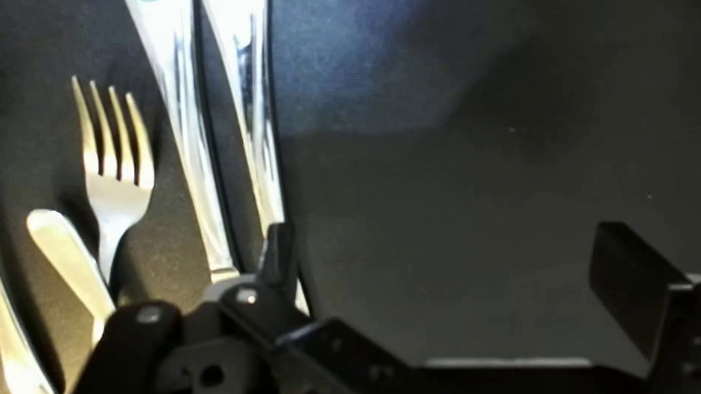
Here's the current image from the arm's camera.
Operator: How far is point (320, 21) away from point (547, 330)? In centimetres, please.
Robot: 14.8 cm
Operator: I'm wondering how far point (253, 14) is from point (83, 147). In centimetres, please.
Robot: 8.0 cm
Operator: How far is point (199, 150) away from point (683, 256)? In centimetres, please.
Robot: 17.8 cm
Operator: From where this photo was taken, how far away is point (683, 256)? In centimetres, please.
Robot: 20.0 cm
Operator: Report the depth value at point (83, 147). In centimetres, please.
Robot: 19.4 cm
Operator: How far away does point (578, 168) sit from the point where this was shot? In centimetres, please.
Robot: 18.7 cm
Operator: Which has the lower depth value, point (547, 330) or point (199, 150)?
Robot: point (199, 150)
